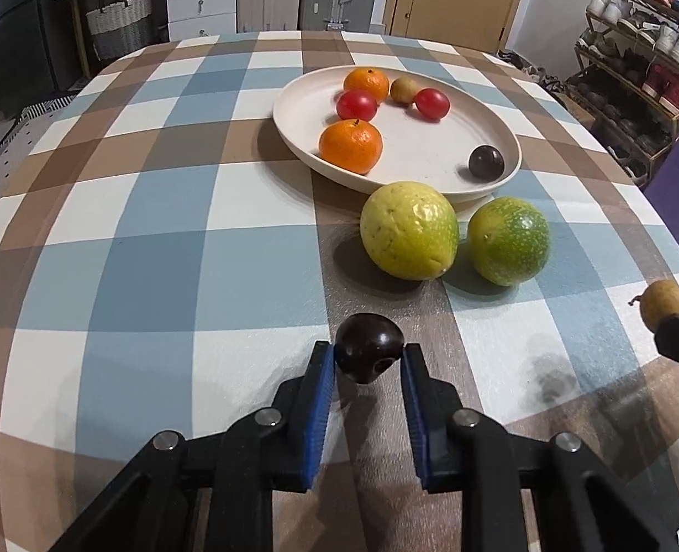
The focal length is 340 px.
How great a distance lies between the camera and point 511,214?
0.15 metres

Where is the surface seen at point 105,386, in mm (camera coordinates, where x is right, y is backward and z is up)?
(-115, -131, -54)

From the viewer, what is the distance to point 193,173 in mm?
219

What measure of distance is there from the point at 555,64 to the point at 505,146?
2.21 m

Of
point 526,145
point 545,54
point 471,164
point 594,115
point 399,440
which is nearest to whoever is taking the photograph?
point 399,440

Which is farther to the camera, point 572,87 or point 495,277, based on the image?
point 572,87

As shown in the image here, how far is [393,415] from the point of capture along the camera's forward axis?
0.458 feet

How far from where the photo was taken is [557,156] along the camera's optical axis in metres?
0.29

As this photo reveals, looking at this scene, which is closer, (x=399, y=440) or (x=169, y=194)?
(x=399, y=440)

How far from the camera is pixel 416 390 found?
94 mm

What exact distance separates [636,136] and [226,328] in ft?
5.40

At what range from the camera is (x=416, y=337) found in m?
0.16

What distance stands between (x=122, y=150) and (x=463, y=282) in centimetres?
28.4

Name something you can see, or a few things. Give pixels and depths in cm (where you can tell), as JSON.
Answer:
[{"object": "cream oval plate", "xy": [300, 139]}, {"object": "greener large fruit", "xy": [510, 241], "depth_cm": 15.1}, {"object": "checked tablecloth", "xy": [156, 250], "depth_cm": 17.9}, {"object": "small dark round fruit", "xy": [369, 355], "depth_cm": 11.8}, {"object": "yellower large fruit", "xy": [409, 230], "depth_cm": 14.7}]

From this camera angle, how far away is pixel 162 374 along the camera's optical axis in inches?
5.50

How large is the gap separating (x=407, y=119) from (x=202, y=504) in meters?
0.31

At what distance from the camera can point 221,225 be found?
0.636ft

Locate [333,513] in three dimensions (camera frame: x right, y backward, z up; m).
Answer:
(-0.004, -0.113, -0.096)
